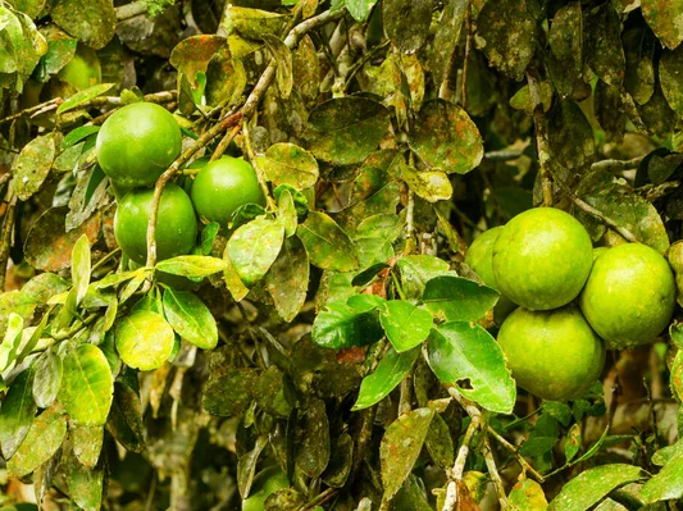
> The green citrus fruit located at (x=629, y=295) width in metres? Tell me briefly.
Around 0.1 m across.
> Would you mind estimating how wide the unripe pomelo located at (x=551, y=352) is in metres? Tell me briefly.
Just about 0.1 m.
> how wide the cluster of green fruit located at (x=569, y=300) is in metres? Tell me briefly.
Just about 0.2 m.
